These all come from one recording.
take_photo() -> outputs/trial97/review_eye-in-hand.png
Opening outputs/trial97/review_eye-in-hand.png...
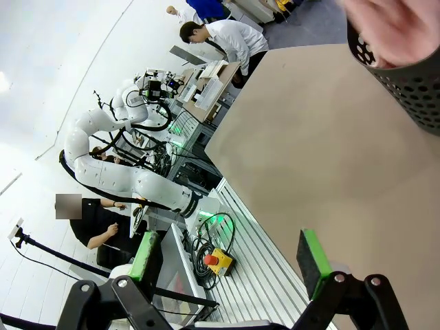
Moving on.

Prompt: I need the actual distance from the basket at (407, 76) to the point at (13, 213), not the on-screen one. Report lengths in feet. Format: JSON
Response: {"value_ft": 10.5}

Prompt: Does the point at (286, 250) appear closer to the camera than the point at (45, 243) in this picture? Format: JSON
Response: {"value": true}

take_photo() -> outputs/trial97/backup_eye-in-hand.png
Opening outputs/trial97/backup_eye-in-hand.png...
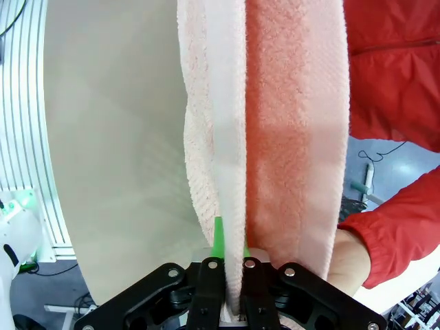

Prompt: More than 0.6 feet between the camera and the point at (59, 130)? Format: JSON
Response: {"value": true}

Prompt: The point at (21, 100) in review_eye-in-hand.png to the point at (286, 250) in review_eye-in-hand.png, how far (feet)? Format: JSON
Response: {"value_ft": 13.7}

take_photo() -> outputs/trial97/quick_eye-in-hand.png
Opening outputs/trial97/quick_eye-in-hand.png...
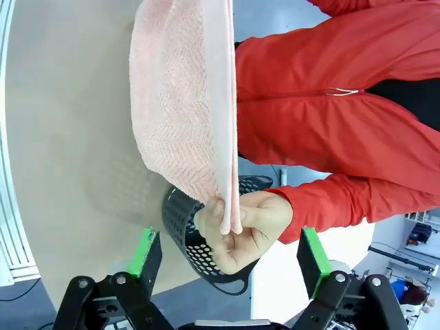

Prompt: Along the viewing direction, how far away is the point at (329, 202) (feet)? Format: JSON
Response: {"value_ft": 1.4}

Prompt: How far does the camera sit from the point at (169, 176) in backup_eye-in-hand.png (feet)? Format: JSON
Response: {"value_ft": 1.6}

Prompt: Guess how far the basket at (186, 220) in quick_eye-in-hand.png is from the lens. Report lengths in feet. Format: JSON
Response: {"value_ft": 1.6}

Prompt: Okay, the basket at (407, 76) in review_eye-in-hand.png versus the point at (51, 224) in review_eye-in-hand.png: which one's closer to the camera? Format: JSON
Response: {"value": "basket at (407, 76) in review_eye-in-hand.png"}

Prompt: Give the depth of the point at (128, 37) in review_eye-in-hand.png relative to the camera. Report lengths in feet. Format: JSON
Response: {"value_ft": 10.1}

